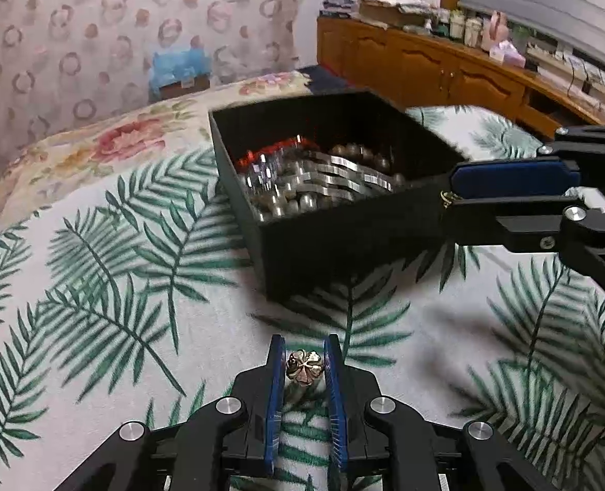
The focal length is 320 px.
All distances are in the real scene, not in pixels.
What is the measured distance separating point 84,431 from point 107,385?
28mm

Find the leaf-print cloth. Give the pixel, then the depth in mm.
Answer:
(99, 276), 171 mm

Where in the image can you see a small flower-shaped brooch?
(305, 367)

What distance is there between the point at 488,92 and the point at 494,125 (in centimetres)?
102.4

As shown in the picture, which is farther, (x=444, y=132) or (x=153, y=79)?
(x=153, y=79)

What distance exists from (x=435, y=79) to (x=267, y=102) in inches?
56.53

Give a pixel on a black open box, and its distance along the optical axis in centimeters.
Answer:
(358,245), 15.3 centimeters

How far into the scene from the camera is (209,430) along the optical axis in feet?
0.211

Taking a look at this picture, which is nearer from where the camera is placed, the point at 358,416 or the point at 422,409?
the point at 358,416

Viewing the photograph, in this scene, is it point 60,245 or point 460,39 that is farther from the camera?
point 460,39

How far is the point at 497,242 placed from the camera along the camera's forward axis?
96mm

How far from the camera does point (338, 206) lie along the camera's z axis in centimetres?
12.8

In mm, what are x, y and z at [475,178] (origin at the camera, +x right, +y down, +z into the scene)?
(75, -30, 123)

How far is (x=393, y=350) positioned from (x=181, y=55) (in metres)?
2.031

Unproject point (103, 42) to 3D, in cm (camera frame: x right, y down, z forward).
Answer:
(-113.8, -119.1, 127.9)

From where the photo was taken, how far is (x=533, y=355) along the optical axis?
135 millimetres

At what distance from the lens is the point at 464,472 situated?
2.16 inches

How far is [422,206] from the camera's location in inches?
5.94

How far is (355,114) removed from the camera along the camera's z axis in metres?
0.238

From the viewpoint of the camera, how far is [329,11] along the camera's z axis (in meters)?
1.737
